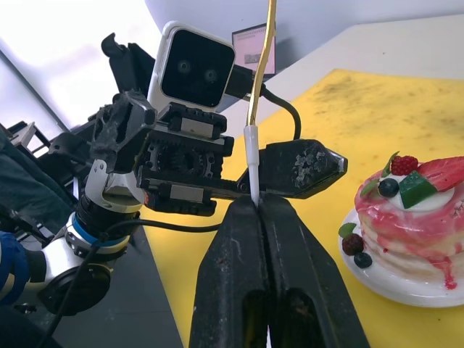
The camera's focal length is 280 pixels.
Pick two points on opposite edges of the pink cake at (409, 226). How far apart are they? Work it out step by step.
Real size ≈ 9.2 cm
Edges: (409, 159), (409, 278)
Size in the image = 278 − 159 = 119 px
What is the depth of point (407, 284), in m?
0.218
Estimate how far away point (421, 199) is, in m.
0.195
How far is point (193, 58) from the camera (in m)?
0.171
